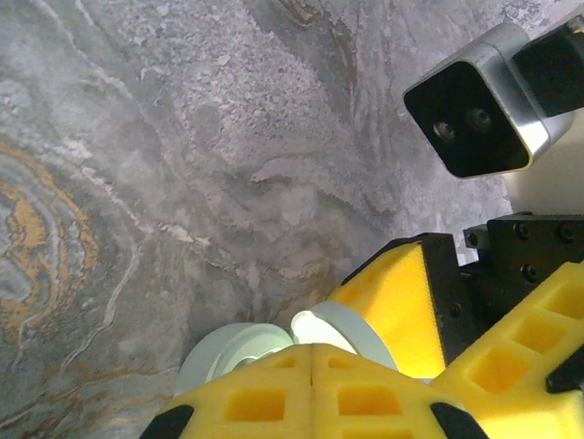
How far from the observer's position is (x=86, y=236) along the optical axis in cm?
8.8

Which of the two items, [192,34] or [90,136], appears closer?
[90,136]

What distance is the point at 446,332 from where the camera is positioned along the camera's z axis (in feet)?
0.46

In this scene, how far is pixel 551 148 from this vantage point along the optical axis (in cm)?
12.6

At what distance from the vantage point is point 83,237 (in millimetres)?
87

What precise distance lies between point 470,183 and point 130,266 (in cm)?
35.0

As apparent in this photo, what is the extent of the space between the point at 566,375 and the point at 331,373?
0.04 meters

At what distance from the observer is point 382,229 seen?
208 millimetres

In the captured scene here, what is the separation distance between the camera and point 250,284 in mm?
127

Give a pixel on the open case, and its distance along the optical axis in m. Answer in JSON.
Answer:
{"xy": [231, 348], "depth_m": 0.100}

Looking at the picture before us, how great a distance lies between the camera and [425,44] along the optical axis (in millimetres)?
281

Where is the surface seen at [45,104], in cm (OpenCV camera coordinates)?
(-5.3, -2.5, 8.3)

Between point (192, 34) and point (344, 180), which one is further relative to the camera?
point (344, 180)

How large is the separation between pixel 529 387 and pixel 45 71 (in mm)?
119

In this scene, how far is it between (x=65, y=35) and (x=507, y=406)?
12.1 centimetres

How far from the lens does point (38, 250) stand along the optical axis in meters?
0.08

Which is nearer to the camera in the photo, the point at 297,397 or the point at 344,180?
the point at 297,397

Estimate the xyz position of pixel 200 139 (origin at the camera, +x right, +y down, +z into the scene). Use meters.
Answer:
(-0.027, -0.024, 0.115)
